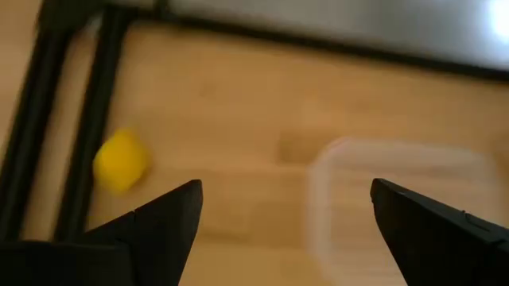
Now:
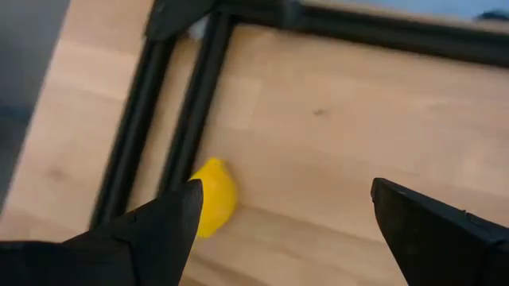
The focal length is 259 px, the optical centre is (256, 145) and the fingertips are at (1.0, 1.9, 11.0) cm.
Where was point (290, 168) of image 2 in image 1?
[188, 133]
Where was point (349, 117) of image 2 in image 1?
[227, 92]
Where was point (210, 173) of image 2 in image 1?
[120, 144]
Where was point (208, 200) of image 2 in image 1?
[121, 165]
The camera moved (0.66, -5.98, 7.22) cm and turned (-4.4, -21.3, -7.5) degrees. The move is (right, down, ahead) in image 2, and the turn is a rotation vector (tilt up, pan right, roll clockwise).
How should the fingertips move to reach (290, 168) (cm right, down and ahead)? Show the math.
Match in image 1: (188, 133)
Lens distortion: small
With the camera's turn undone = (188, 133) rotated by (4.4, 21.3, 7.5) degrees = (289, 111)
Shift in y = 111 - 168 = -57 px
Pixels from centre = 111 - 145 = -34 px
Depth = (focal length * move down - pixels from centre * move ahead) / shift = (259 * (-5.98) - (-34) * 7.22) / (-57) = (-1548.82 - (-245.48)) / (-57) = -1303.34 / (-57) = 22.9 cm
Right of the camera = (x - centre x) * depth / focal length = (290 - 256) * 22.9 / 259 = 3.0 cm
Down from the camera = (y - centre y) * depth / focal length = (168 - 145) * 22.9 / 259 = 2.0 cm
Offset = (right, down, depth) - fingertips = (3.0, 2.0, 22.9) - (1.0, 1.9, 11.0) = (2.0, 0.1, 11.9) cm
Between the fingers? no
